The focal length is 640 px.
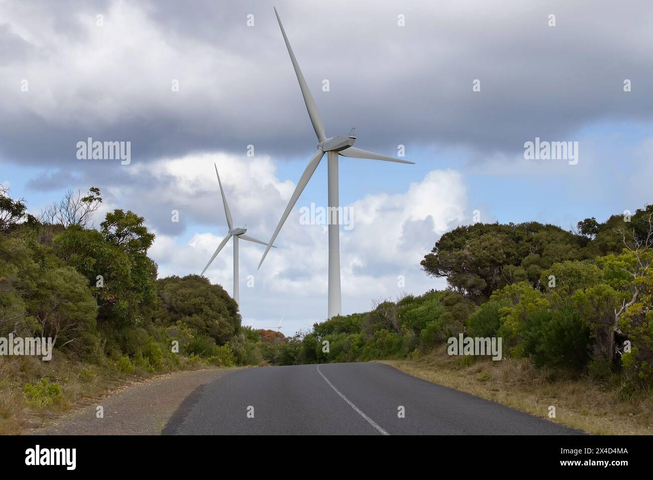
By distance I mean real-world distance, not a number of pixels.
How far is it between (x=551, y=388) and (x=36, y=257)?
1564 cm

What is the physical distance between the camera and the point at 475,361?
25969 millimetres

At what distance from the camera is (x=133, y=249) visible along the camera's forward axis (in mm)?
25734

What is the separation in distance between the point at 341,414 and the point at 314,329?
172 ft

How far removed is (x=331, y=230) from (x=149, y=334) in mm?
24640

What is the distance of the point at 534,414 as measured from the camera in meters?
13.6

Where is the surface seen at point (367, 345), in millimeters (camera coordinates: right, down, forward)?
(3123, 7930, 48156)

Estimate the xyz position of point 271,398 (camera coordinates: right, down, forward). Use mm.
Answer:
(-1391, 4046, 16312)

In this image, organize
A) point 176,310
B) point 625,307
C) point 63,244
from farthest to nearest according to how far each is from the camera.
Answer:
point 176,310 → point 63,244 → point 625,307

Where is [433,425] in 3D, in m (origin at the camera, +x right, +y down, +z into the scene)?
(1.97, 3.41, 11.73)

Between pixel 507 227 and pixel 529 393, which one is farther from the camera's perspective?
pixel 507 227

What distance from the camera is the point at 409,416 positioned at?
12.9 metres

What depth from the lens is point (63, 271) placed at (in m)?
20.2

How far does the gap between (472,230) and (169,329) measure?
26.6 meters

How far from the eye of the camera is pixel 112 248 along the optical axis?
2372cm

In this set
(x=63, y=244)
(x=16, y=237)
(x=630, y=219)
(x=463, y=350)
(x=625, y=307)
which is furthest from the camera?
(x=630, y=219)

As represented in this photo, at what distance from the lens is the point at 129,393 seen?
18.4 meters

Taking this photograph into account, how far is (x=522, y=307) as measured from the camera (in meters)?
22.6

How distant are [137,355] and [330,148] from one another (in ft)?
94.2

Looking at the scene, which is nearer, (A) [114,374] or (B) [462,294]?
(A) [114,374]

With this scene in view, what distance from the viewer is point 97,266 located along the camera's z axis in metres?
23.0
